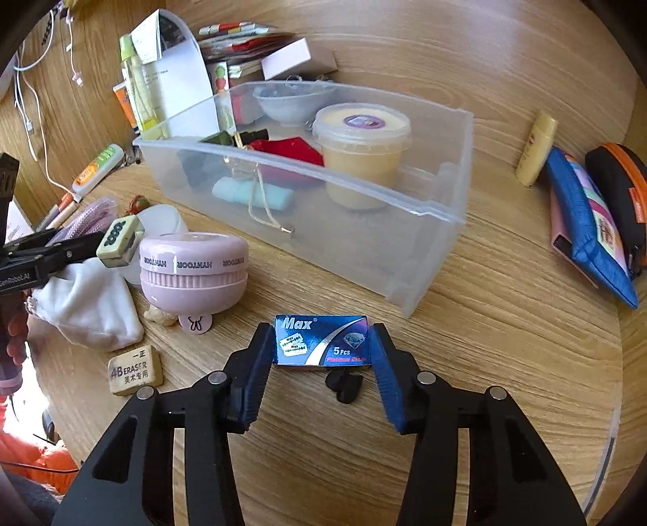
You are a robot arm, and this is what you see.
What distance separates the spot at pixel (x=258, y=59) from the camera (meters)? Answer: 0.229 meters
depth from camera for the spot at pixel (x=111, y=314)
Give it in meters. Answer: 0.118 meters
What depth would a depth sensor at the camera report for the spot at pixel (x=268, y=206) (meters)? Answer: 0.134 meters
What is the depth value of the spot at pixel (x=466, y=295) (meters)? Answer: 0.144 meters
